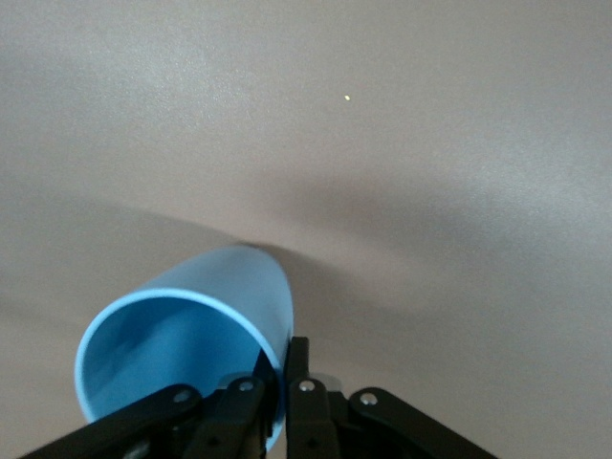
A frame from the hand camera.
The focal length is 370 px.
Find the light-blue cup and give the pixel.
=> [191, 336]
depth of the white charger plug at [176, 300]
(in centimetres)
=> I'd need a view that shows the white charger plug, and this one doesn't.
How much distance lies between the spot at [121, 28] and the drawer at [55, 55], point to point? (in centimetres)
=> I don't see the drawer anywhere in the frame.
